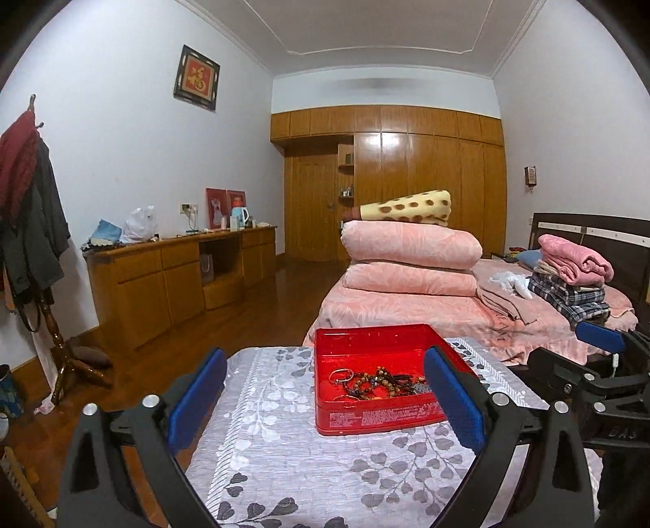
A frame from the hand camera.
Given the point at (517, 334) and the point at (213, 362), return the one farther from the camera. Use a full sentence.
In terms of distance to the camera, between the point at (517, 334) and the point at (213, 362) the larger belongs to the point at (517, 334).
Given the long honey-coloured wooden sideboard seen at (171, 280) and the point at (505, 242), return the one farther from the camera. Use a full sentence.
In terms of distance to the camera, between the long honey-coloured wooden sideboard seen at (171, 280) and the point at (505, 242) the larger belongs to the point at (505, 242).
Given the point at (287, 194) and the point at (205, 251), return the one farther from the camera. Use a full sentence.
In terms of distance to the camera, between the point at (287, 194) and the point at (205, 251) the larger belongs to the point at (287, 194).
